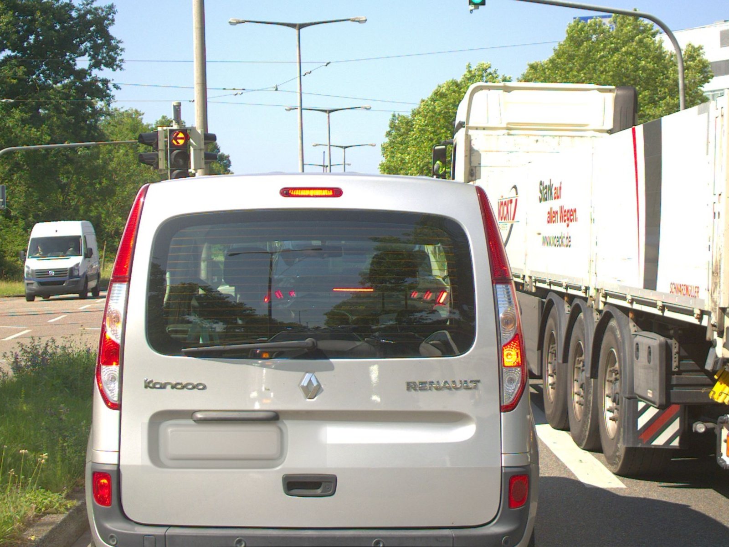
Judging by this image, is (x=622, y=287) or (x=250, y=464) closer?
(x=250, y=464)

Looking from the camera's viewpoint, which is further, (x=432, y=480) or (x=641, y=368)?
(x=641, y=368)

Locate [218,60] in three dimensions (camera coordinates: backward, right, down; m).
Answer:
(-24.26, -2.28, -3.29)

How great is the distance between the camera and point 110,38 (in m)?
75.0

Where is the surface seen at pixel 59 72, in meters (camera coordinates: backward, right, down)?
(-74.07, -14.51, -9.50)

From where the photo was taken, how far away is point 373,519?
568 centimetres

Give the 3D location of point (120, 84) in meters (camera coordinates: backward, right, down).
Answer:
(-77.08, -12.08, -9.32)

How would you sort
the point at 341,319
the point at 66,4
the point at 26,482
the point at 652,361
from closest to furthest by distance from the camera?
the point at 341,319, the point at 26,482, the point at 652,361, the point at 66,4

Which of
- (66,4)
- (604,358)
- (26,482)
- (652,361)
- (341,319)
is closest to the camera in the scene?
(341,319)

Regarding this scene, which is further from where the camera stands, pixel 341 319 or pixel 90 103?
pixel 90 103

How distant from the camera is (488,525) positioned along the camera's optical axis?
575cm

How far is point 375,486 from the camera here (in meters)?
5.69

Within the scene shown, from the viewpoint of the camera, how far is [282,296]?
7.73 m

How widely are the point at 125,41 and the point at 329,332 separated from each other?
2802 inches

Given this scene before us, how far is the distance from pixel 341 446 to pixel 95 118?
2842 inches

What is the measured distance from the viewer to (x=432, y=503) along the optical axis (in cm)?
572

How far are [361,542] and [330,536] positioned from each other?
0.12 meters

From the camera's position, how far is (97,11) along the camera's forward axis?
74.3 metres

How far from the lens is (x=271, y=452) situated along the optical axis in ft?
18.9

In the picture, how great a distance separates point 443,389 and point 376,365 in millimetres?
261

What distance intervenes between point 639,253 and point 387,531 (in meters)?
4.22

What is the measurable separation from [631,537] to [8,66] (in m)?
66.5

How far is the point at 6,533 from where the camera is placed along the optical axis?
6930mm
